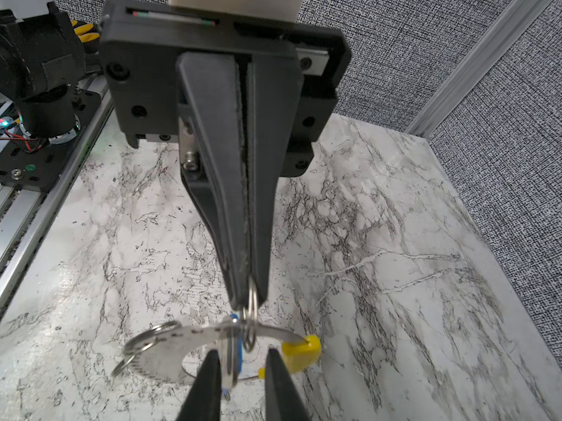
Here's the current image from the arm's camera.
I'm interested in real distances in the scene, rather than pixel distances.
**how far the spot at pixel (422, 31) from the spot at pixel (194, 110)
Tell me briefly.**
0.715 m or so.

**how far the spot at pixel (453, 34) from the spot at pixel (215, 140)
Tell me briefly.**
0.757 m or so.

**how far the spot at pixel (405, 192) from the spot at pixel (380, 59)
Tell me briefly.**
0.306 m or so.

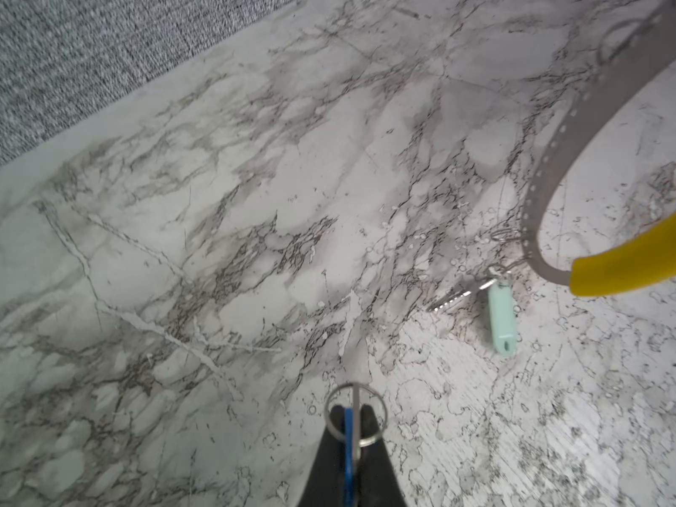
**how far the spot at pixel (64, 228) from the spot at pixel (342, 114)
Tell me briefly.**
0.301 m or so.

**how far the spot at pixel (485, 167) from the spot at pixel (95, 123)
Tell me briefly.**
0.444 m or so.

**how far the spot at pixel (357, 183) from the spot at pixel (525, 74)
Tell me briefly.**
0.228 m or so.

